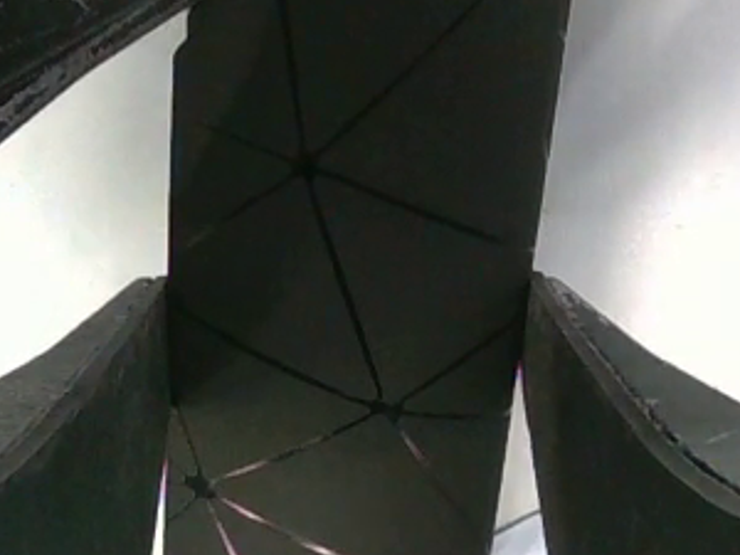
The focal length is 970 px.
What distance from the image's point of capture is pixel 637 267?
0.17 m

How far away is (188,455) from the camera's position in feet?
0.49

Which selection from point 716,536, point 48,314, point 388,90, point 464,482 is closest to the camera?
point 716,536

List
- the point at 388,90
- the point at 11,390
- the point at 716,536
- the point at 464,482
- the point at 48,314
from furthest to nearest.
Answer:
1. the point at 48,314
2. the point at 464,482
3. the point at 388,90
4. the point at 11,390
5. the point at 716,536

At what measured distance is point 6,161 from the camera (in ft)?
0.59

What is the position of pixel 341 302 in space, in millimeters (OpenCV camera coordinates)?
(-4, 3, 137)

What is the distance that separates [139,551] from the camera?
0.12 m

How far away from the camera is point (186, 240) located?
13.8 cm

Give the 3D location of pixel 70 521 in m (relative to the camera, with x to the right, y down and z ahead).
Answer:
(-0.029, 0.023, 0.094)

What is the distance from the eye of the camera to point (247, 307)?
0.14 meters

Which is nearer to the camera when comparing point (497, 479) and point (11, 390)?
point (11, 390)

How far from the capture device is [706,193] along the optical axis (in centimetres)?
16.4

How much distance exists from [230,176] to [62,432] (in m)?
0.05

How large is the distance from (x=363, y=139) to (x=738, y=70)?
2.73 inches

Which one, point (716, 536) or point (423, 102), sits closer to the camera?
point (716, 536)

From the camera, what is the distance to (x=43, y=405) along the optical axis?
0.09 meters

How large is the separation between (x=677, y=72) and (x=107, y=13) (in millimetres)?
93

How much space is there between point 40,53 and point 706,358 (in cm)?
12.3

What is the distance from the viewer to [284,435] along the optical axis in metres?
0.14

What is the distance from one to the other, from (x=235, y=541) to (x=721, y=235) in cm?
9.5

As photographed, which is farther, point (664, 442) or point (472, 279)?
point (472, 279)

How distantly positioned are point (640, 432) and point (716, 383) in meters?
0.10

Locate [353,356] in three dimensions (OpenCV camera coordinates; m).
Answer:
(-0.002, 0.011, 0.140)
